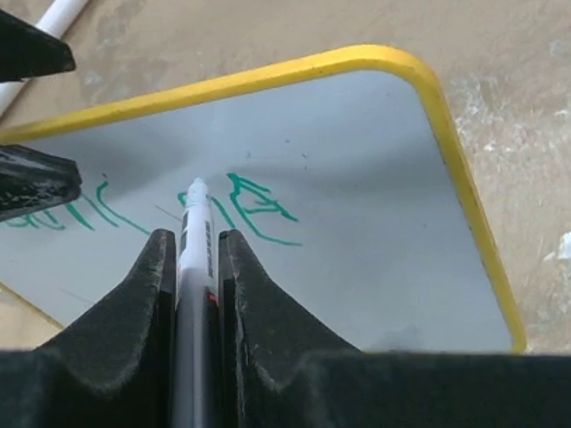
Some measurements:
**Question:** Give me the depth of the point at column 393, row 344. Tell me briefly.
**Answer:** Around 32.0 centimeters.

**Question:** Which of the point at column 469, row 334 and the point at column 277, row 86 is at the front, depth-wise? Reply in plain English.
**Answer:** The point at column 277, row 86, by the look of it.

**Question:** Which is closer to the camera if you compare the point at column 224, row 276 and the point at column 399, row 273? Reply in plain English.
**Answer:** The point at column 224, row 276, by the look of it.

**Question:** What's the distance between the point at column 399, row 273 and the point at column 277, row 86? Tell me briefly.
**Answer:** Best guess: 11.1 centimeters.

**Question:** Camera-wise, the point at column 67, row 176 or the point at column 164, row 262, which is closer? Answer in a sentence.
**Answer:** The point at column 164, row 262 is closest.

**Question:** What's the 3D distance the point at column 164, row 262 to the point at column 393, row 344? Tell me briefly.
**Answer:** approx 21.8 centimeters

